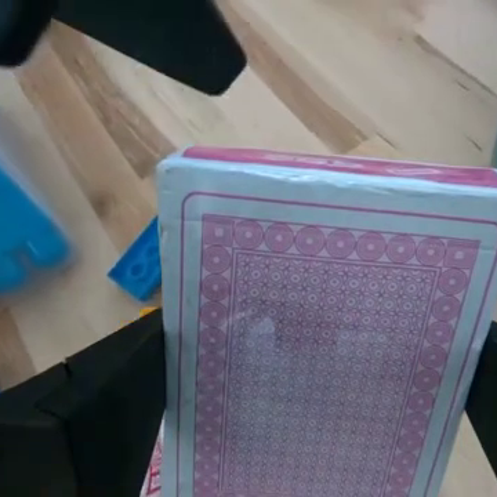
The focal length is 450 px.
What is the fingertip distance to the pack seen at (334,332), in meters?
approx. 0.022 meters
